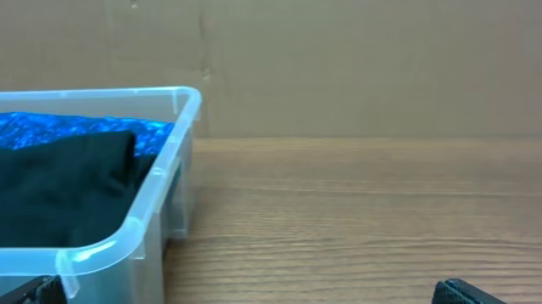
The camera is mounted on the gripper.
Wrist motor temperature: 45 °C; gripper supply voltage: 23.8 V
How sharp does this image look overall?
Slightly soft and blurry

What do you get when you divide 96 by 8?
Dividing 96 by 8 gives 12.

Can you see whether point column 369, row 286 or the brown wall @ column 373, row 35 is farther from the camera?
brown wall @ column 373, row 35

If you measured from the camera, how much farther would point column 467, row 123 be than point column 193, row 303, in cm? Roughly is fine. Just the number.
30

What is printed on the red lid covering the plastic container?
The container has no red lid; it is open at the top.

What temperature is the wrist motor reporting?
The wrist motor is reporting 45 °C.

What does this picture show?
An open, clear plastic bin holding black and shiny blue material sits on a wood-grain surface in front of a plain brown backdrop, with dark gripper tips at the bottom edge.

